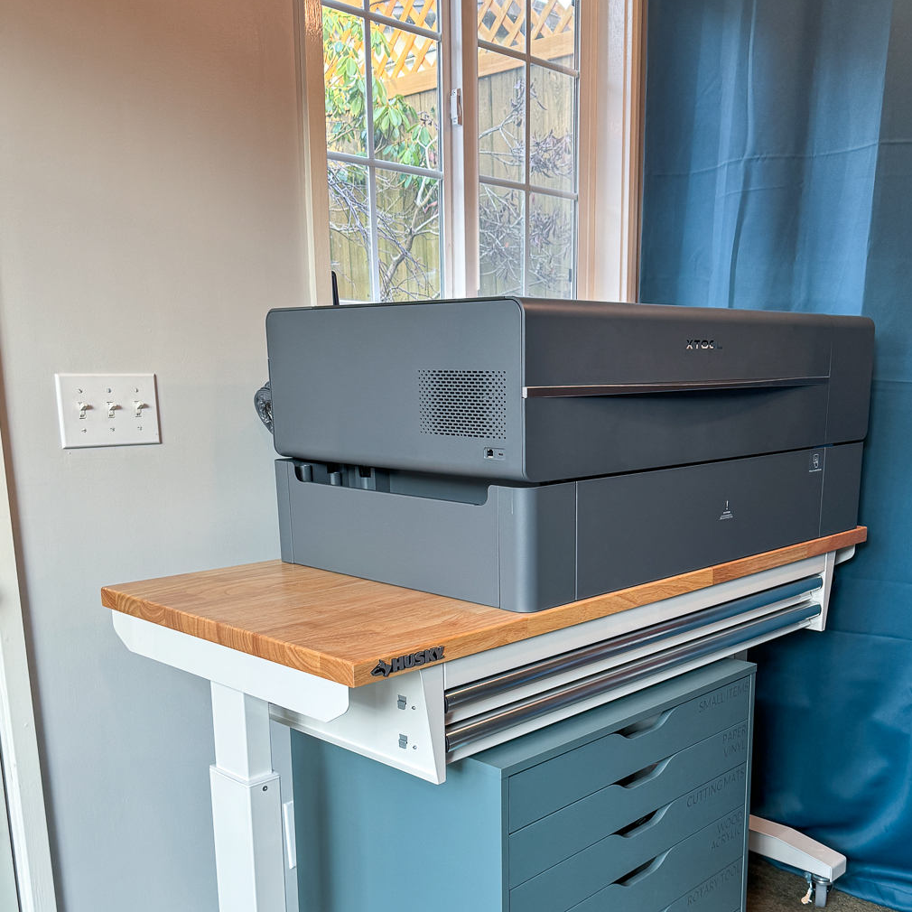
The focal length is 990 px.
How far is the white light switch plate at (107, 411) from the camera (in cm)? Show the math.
Opposite edges: (58, 411), (158, 411)
Actual span: about 14.2 cm
Span in the image = 158 - 58 = 100 px
Distance from the camera = focal length * actual span / span in the image = 990 * 14.2 / 100 = 140.6 cm
